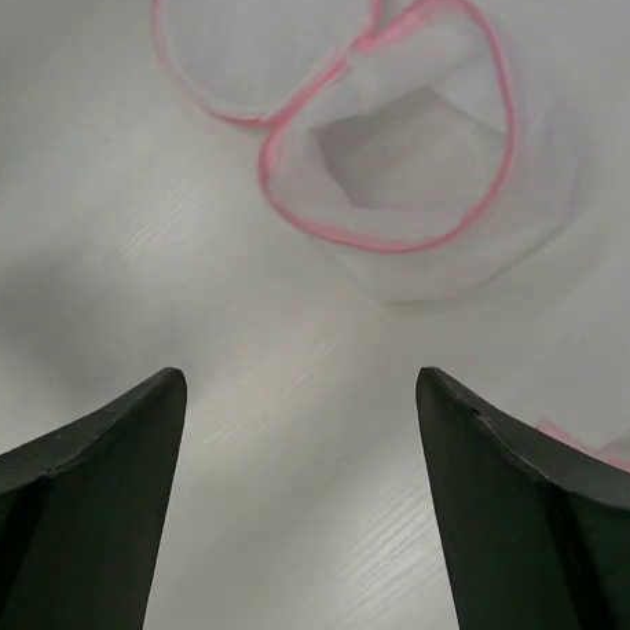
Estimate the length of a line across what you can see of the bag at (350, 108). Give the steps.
Actual size ≈ 17.8 cm
Edge pixels: (260, 177), (479, 11)
Size in the image = √((479 - 260)² + (177 - 11)²) = 275 px
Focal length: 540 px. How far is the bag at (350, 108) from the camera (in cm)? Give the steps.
Distance from the camera = focal length · actual size / size in the image = 540 · 17.8 / 275 = 35.0 cm
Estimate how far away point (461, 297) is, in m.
0.350
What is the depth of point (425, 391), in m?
0.140
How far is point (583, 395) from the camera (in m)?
0.334
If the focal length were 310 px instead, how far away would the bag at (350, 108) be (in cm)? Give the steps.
Distance from the camera = focal length · actual size / size in the image = 310 · 17.8 / 275 = 20.1 cm
